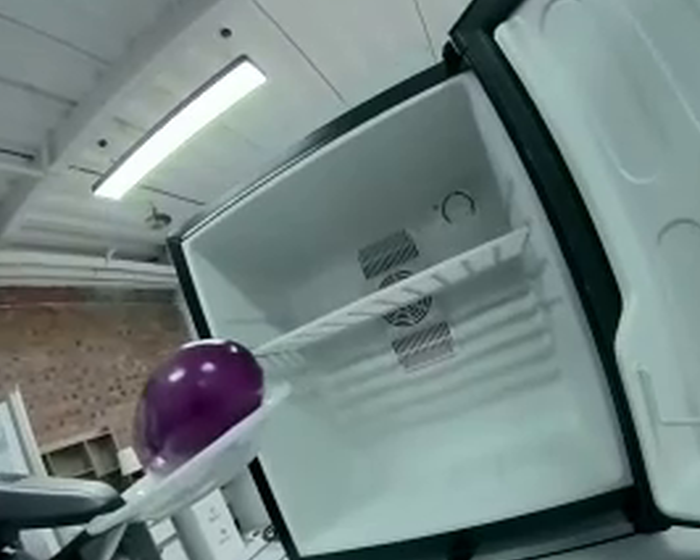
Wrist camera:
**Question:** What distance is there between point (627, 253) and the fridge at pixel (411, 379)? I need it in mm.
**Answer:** 398 millimetres

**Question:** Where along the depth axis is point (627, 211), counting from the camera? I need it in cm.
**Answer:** 24.8 centimetres

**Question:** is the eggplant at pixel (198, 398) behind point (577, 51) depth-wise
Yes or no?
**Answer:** no

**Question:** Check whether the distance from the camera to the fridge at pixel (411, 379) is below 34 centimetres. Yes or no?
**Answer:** no

